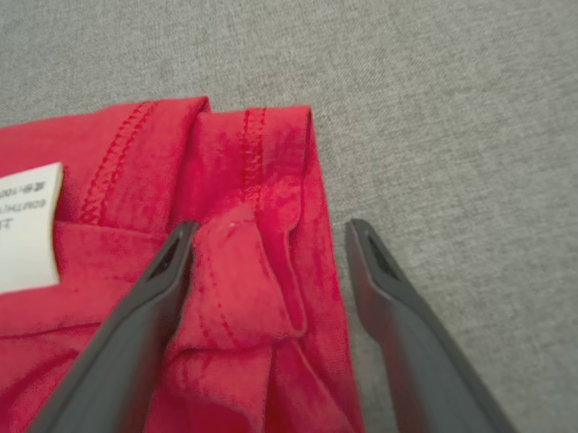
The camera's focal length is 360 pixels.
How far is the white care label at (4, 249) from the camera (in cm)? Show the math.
Actual size ≈ 2.9 cm
Edge pixels: (3, 293), (8, 176)
Size in pixels = √((8 - 3)² + (293 - 176)²) = 117 px
Depth = focal length × actual size / size in pixels = 360 × 2.9 / 117 = 8.9 cm
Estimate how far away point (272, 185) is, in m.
0.10
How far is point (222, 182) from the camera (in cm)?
10.0
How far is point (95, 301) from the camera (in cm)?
8.4
